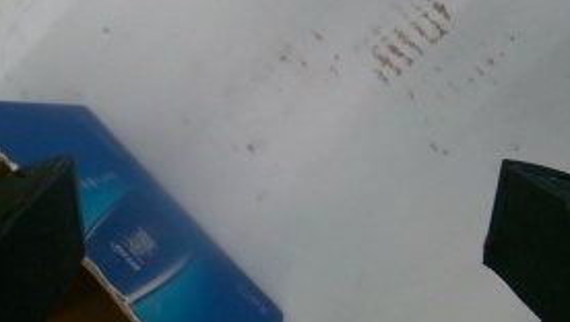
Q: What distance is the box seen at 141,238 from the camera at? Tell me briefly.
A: Somewhere near 11 inches.
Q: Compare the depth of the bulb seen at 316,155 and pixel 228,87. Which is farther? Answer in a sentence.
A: I'd need a view that shows the bulb, and this one doesn't.
